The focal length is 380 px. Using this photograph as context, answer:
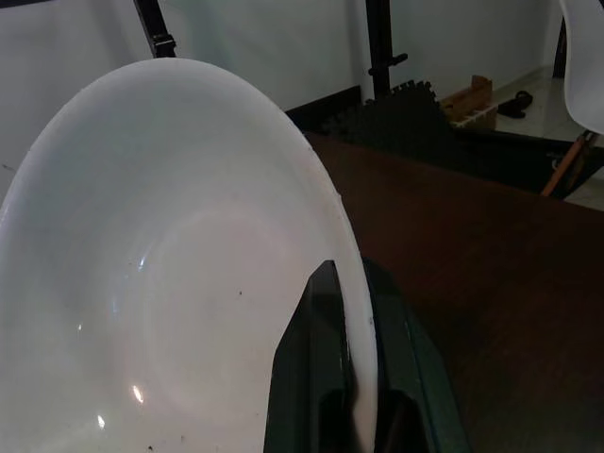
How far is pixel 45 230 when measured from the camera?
0.461 feet

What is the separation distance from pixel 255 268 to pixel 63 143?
0.076m

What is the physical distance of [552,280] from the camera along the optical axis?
0.832 ft

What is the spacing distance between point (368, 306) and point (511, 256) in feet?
0.826

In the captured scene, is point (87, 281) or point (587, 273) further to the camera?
point (587, 273)

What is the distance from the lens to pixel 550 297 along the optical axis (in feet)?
0.796

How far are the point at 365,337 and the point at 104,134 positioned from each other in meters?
0.106

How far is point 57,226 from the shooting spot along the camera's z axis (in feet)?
0.463

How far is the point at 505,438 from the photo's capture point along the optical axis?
0.184m

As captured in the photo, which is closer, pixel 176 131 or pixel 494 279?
pixel 176 131

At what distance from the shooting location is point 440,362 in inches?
2.70

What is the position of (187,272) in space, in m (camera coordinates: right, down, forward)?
(-0.042, 0.017, 0.141)

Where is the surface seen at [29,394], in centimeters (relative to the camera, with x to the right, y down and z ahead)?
(-9.7, 6.0, 13.8)

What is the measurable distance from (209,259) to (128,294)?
0.041 metres

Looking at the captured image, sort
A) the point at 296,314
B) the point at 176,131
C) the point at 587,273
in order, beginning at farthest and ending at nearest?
the point at 587,273, the point at 176,131, the point at 296,314

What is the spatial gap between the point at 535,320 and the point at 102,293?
0.235m

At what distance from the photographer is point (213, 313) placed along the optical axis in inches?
5.24

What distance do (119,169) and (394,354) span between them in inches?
4.42

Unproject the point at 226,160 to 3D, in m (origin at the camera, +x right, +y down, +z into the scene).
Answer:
(-0.024, -0.020, 0.121)

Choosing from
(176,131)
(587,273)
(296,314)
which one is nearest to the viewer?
(296,314)

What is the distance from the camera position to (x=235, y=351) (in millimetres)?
127

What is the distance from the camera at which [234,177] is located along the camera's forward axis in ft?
0.404
